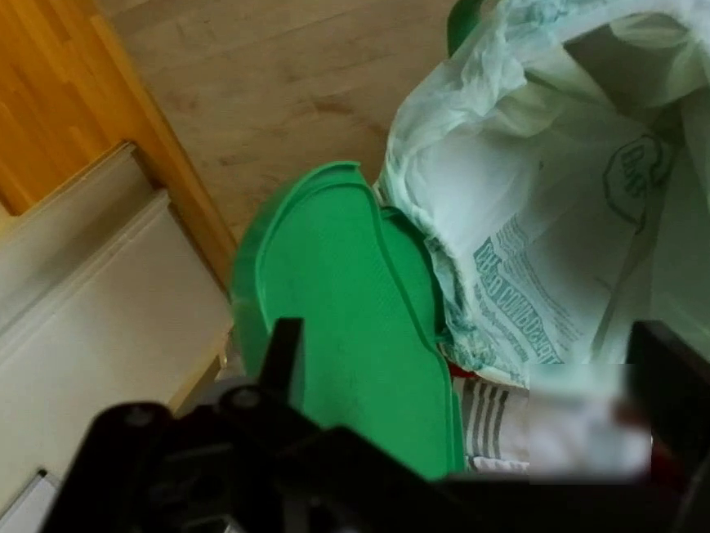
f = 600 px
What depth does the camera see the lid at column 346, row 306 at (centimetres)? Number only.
31.6
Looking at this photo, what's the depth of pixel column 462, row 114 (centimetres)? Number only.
32.0
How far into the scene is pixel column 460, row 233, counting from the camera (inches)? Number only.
15.0
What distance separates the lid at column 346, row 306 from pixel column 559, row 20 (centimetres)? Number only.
17.1
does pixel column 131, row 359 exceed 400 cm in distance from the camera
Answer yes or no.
No
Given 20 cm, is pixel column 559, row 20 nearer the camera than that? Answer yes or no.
No
